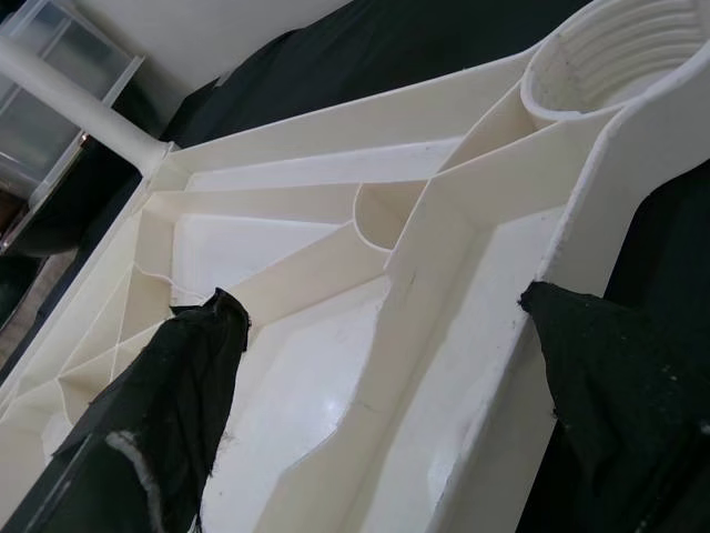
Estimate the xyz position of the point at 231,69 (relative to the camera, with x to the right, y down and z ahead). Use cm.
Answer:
(-19.0, -29.5, 67.0)

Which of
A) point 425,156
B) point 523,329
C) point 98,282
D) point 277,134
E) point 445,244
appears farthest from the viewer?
point 98,282

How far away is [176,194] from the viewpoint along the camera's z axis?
0.381 metres

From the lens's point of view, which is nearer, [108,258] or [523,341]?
[523,341]

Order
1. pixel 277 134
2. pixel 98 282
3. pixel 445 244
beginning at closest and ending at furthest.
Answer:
1. pixel 445 244
2. pixel 277 134
3. pixel 98 282

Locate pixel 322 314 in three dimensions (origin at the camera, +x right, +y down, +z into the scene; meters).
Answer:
(-0.016, 0.020, 0.199)

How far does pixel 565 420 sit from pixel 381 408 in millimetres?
66

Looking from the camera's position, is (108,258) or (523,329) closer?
(523,329)

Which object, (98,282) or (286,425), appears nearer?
(286,425)

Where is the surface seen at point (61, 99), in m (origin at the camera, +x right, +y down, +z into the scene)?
(-0.281, -0.160, 0.425)

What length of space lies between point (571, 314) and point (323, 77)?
0.331m

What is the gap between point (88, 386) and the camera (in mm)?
296

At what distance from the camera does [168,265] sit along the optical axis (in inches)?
13.98

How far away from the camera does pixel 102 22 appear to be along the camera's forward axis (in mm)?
687

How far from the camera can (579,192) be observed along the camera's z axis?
10.5 cm

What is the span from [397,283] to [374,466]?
0.184 feet

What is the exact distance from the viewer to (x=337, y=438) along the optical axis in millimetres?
134

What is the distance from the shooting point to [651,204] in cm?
12.7

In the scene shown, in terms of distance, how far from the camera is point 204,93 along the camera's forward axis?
69.1cm

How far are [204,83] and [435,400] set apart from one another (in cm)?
74.4

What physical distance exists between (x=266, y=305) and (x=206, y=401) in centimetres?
13.7

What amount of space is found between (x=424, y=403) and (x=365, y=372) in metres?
0.020

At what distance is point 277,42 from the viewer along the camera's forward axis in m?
0.525
